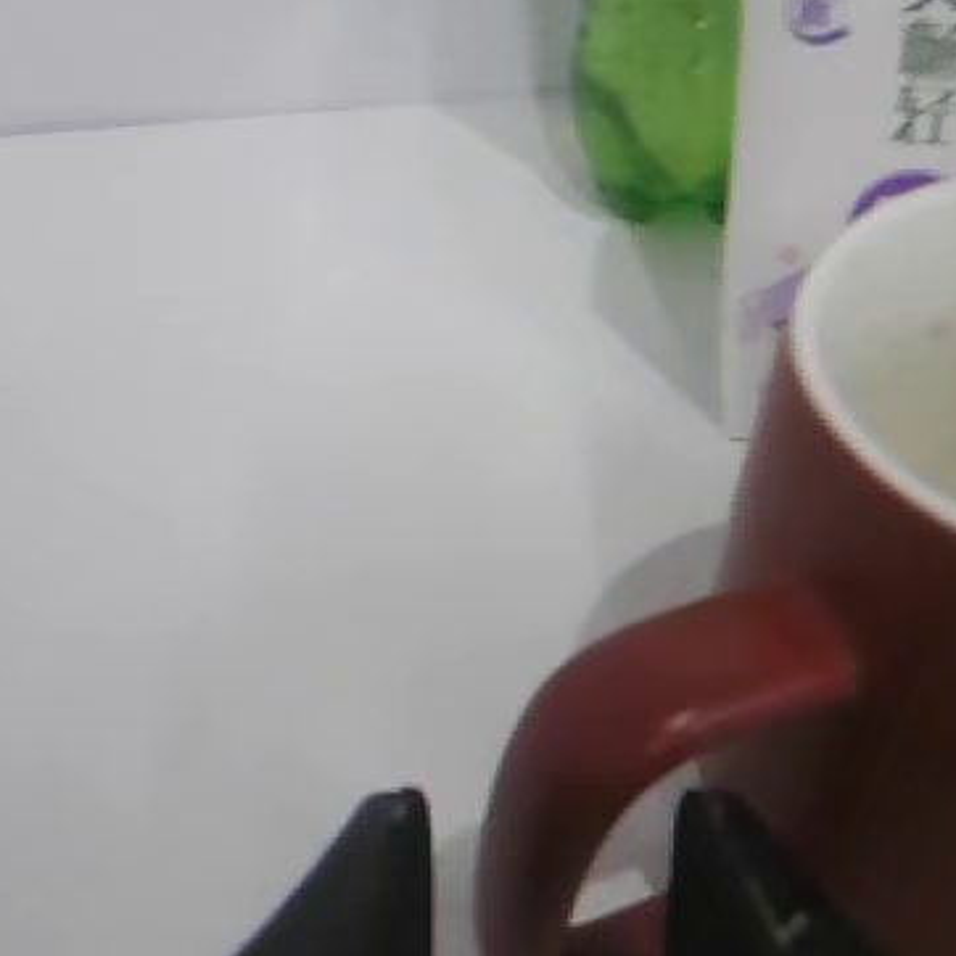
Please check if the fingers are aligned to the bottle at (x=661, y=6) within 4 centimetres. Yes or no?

no

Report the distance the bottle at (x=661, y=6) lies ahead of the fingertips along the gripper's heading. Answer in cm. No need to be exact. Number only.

21

